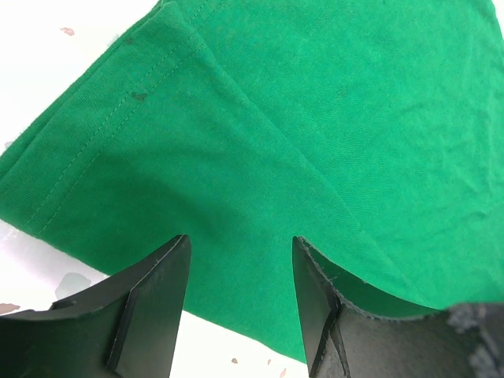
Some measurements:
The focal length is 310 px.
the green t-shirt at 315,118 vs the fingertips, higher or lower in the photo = higher
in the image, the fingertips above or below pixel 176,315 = above
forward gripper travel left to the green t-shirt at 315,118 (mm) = 82
